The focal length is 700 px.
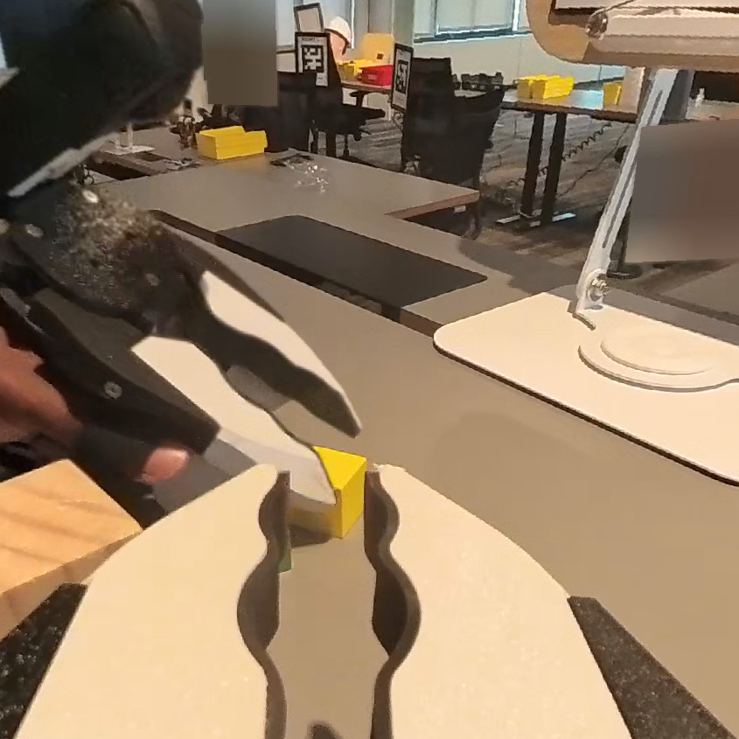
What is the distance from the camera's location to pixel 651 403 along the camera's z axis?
38.2 centimetres

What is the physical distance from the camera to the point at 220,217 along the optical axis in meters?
0.742

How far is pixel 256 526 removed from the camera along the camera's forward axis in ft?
0.333

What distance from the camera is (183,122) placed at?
4.172 meters

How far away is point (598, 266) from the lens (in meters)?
0.488

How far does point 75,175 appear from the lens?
295 millimetres
